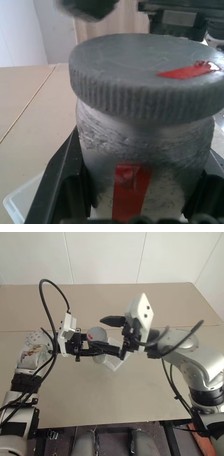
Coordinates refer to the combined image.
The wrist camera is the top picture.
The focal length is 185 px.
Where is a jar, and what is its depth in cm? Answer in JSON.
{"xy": [143, 154], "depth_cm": 5.4}
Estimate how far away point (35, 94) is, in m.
0.48
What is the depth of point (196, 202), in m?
0.07
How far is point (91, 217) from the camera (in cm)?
7.2
